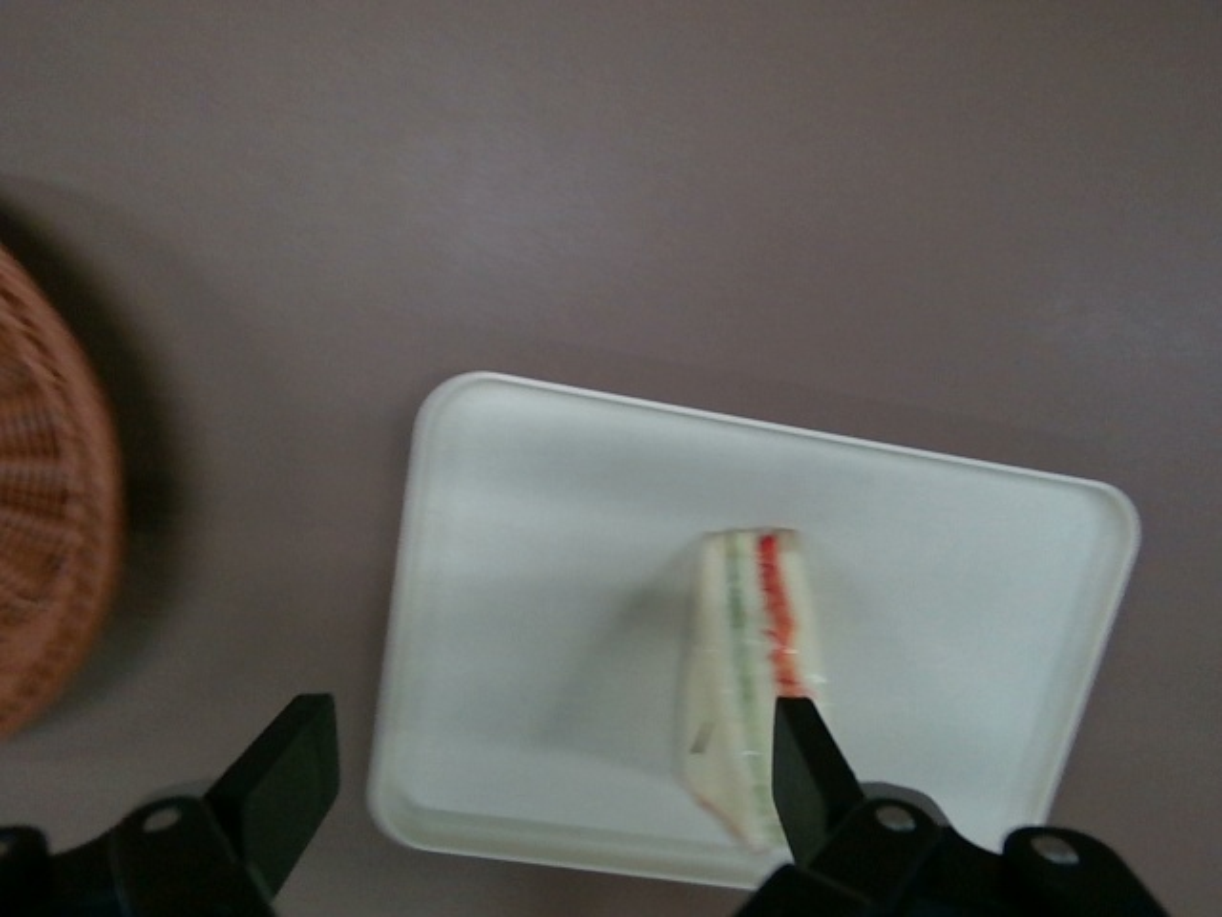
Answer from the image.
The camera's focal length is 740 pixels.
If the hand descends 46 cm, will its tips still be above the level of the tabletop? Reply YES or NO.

NO

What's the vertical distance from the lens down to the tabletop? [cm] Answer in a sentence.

The camera is at 36.5 cm.

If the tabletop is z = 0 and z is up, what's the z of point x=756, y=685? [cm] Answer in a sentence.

Its height is 4.7 cm.

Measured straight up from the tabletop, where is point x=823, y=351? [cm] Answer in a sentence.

Its height is 0.0 cm.

